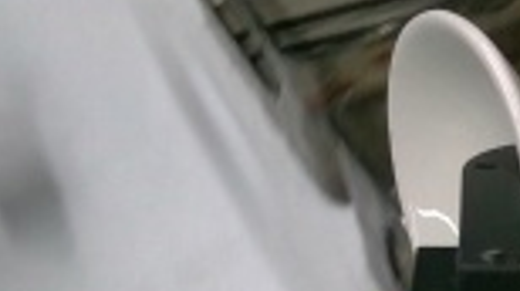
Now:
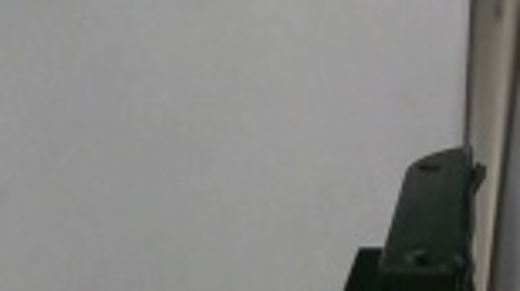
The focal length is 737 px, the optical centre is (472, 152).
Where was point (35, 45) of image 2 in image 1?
out of view
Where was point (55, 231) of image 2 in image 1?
out of view
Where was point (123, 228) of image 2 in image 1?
out of view
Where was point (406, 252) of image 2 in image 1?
on the gripper
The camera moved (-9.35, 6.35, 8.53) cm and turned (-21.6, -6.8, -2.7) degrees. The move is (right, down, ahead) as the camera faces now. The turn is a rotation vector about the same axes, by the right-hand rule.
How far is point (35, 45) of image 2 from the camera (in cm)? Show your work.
Same point in image 1: out of view, so can't triangulate
Estimated depth ≈ 16.9 cm
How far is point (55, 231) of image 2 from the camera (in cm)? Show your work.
Same point in image 1: out of view, so can't triangulate
Estimated depth ≈ 15.1 cm
